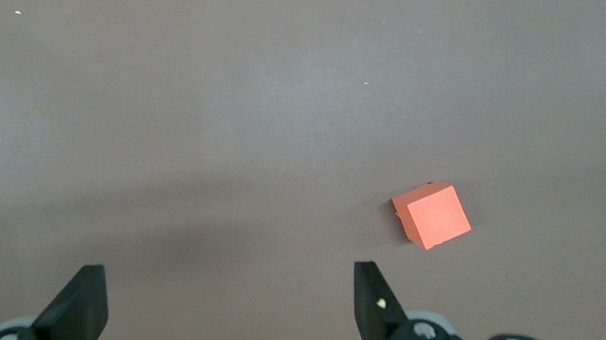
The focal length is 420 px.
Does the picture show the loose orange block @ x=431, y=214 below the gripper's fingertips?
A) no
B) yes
A) no
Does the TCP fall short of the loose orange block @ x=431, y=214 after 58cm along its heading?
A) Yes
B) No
B) No
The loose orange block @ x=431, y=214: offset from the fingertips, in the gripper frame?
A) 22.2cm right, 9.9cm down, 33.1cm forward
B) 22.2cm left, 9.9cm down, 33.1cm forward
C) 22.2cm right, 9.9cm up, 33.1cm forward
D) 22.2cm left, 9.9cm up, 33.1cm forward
A) 22.2cm right, 9.9cm down, 33.1cm forward
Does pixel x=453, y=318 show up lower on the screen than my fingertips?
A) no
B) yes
B) yes
